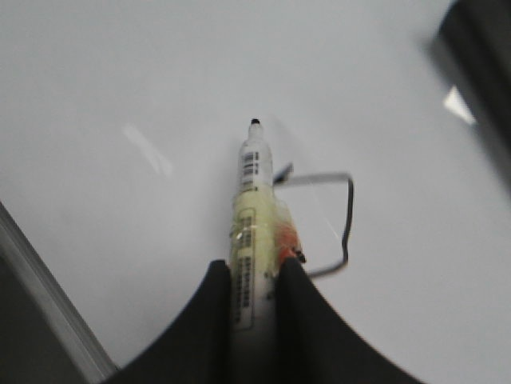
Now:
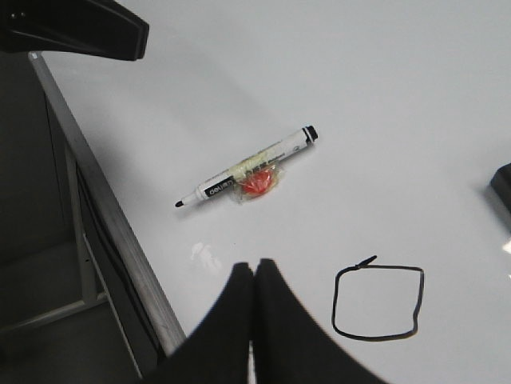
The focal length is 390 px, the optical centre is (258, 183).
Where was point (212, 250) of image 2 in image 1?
[74, 170]
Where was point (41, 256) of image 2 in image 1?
out of view
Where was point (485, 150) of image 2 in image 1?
out of view
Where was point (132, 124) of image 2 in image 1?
out of view
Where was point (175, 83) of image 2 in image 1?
out of view
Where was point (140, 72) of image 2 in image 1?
out of view
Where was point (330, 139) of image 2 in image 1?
out of view
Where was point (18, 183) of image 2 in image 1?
out of view
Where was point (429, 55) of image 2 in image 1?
out of view
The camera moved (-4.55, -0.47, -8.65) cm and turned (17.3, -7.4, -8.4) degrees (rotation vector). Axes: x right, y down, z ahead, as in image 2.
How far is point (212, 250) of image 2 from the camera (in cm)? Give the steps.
Match in image 1: (74, 170)
Lens distortion: small
Without the rotation = (74, 170) rotated by (-17.3, 7.4, 8.4) degrees = (124, 265)
Disparity in x = 124 - 212 = -88 px
Pixels from centre = 124 - 258 = -134 px
Depth = (focal length * move right - pixels from centre * move ahead) / disparity = (390 * (-4.55) - (-134) * (-8.65)) / (-88) = (-1774.5 - 1159.1) / (-88) = -2933.6 / (-88) = 33.3 cm
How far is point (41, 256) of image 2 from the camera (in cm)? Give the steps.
Match in image 1: out of view, so can't triangulate
Estimated depth ≈ 134.3 cm
